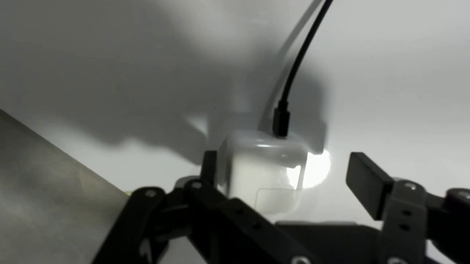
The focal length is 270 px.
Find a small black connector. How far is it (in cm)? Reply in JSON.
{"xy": [281, 113], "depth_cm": 15.5}
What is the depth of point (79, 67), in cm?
14.9
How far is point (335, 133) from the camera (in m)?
0.181
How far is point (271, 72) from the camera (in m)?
0.163
